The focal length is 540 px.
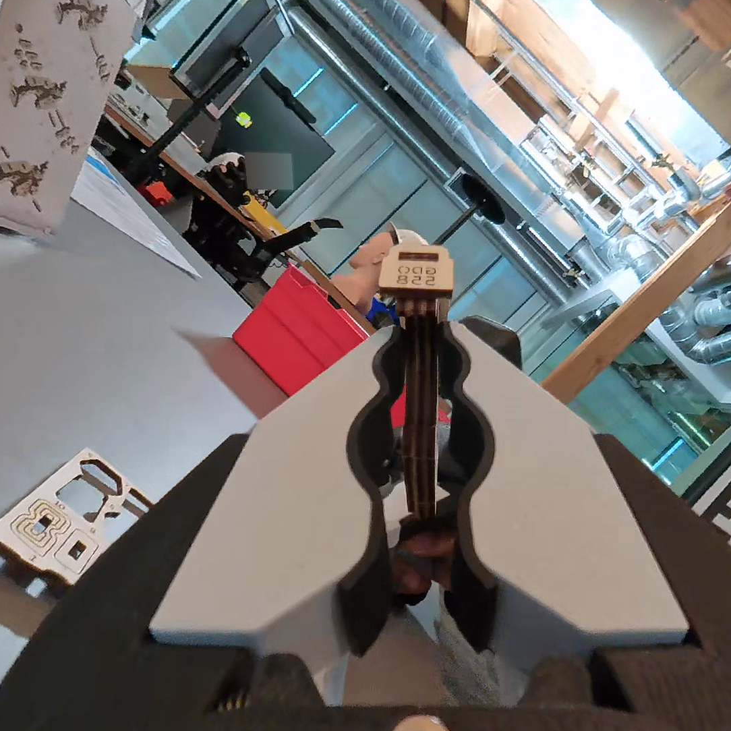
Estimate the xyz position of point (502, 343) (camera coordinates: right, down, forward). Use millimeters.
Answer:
(80, -12, 301)

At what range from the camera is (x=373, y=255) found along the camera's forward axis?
209.5cm

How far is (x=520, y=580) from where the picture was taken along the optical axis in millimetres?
67

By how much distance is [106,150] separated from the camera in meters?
3.423

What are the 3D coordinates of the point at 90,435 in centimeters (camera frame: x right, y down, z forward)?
(-11.9, 3.2, 25.7)

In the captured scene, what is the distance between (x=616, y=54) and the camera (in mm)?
2574

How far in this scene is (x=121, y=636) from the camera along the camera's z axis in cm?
6.7

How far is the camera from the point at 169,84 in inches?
110.43

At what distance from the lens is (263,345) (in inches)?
23.63

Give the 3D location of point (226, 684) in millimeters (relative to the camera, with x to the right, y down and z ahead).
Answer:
(-15, 35, 61)

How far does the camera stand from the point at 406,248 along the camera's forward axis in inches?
5.21

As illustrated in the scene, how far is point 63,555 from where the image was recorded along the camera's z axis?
6.87 inches
